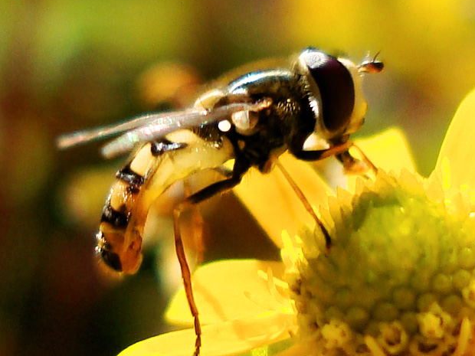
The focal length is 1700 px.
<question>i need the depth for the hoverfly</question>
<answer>About 5.6 cm from the camera.</answer>
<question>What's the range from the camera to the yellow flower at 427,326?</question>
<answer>Depth: 4.7 cm.</answer>
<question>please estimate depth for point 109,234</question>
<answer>Roughly 5.4 cm from the viewpoint.</answer>
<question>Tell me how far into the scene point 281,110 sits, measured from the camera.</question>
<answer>Looks like 5.6 cm.</answer>
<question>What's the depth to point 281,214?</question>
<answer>It's about 5.4 cm away.</answer>
